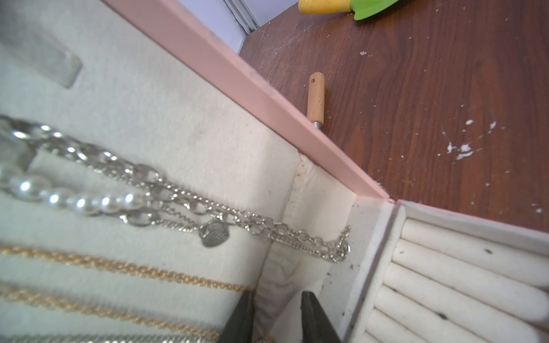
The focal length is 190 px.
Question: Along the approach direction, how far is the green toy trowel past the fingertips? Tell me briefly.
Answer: 304 mm forward.

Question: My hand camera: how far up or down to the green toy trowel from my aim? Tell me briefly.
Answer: You need 175 mm up.

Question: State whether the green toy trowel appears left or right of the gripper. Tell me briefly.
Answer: Easy: right.

